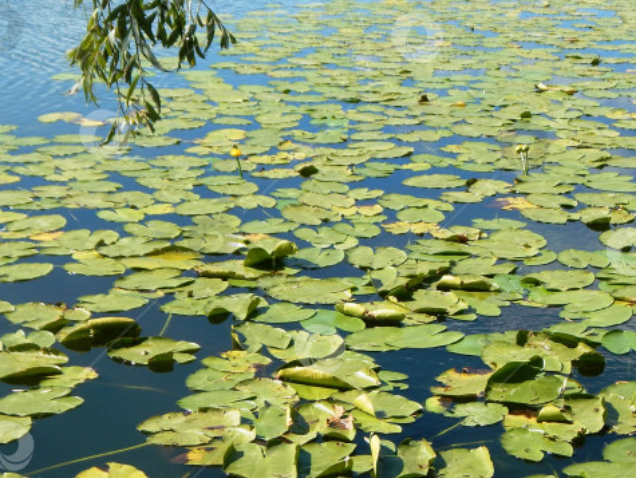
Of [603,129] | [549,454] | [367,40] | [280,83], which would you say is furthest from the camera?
[367,40]

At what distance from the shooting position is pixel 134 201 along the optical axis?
3.52 metres

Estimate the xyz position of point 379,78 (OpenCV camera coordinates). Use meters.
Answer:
(0.37, -0.96, 5.44)

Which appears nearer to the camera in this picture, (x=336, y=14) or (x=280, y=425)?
(x=280, y=425)

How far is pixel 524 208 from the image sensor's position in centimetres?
343

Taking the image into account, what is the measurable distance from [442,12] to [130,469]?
632 centimetres

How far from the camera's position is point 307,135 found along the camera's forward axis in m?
4.33

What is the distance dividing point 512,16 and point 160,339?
5794mm

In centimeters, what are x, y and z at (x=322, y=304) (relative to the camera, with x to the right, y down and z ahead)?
(1, 20, 273)

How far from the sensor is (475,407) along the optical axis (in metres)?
2.21

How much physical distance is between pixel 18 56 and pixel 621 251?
4254mm

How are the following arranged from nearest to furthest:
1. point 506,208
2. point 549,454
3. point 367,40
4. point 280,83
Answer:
point 549,454 → point 506,208 → point 280,83 → point 367,40

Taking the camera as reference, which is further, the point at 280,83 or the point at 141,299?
the point at 280,83

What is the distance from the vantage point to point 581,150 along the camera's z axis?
412cm

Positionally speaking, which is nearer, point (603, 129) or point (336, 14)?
point (603, 129)

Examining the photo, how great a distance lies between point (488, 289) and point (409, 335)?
381 mm

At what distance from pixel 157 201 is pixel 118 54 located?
2.82ft

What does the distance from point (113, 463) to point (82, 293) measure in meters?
0.89

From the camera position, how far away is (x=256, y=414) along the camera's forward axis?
2191 mm

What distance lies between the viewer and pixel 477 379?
232 cm

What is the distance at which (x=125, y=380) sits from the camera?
238cm

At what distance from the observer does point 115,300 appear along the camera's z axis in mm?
2733

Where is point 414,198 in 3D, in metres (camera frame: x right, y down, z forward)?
(0.38, -0.16, 3.52)
